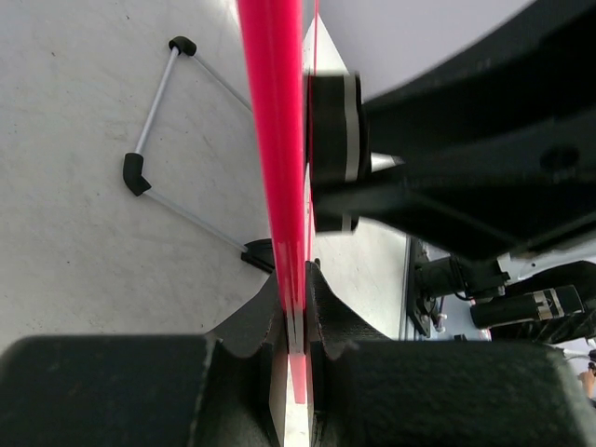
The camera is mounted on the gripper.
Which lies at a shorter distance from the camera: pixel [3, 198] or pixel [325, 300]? pixel [325, 300]
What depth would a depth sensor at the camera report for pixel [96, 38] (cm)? 22.9
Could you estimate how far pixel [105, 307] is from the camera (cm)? 18.4
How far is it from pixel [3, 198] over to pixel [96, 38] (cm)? 12.7
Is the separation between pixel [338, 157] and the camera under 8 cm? no
